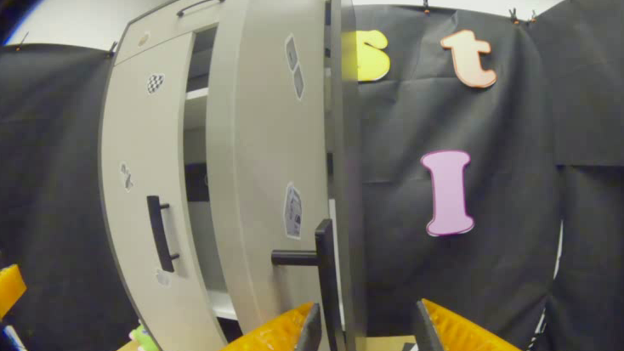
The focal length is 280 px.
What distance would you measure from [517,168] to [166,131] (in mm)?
981

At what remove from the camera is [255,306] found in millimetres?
118

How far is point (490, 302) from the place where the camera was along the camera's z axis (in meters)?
0.736

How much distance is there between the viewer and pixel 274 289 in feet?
0.460

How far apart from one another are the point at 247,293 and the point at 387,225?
0.765 meters

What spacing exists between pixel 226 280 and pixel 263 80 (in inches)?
4.78

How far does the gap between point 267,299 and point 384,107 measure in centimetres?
82.2

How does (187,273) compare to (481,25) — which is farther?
(481,25)

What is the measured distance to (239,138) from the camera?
12.0cm

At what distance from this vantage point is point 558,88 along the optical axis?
2.029 ft

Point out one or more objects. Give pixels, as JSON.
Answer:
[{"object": "small green toy", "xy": [144, 338]}]

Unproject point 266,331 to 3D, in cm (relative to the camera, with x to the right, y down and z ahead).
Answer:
(-2.5, 7.9, 10.5)

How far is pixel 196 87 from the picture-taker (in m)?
0.713

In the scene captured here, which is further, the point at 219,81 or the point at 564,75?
the point at 564,75

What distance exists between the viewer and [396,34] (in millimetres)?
848

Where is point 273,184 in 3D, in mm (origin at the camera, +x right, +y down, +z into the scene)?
(-23, 6, 162)

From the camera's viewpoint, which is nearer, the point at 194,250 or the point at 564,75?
the point at 194,250

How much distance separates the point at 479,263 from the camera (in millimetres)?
757
